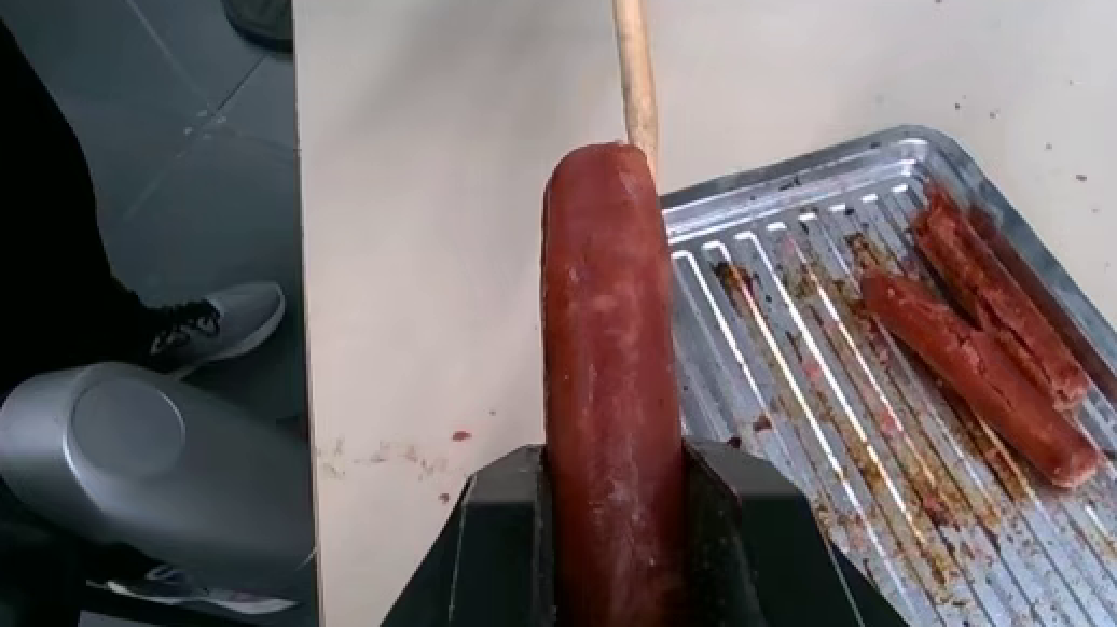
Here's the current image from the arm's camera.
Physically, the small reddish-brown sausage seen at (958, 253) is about 8.3 centimeters in length.
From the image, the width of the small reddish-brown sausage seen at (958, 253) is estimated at 1.8 centimeters.
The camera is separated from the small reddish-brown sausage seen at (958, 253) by 27.8 centimeters.
